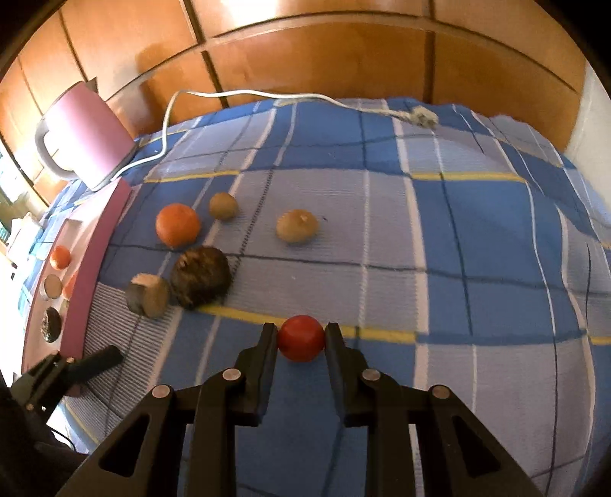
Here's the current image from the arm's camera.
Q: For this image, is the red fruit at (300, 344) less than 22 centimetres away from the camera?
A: yes
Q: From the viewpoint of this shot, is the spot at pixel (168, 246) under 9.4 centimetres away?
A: no
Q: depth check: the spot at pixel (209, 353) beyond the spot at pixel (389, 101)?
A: no
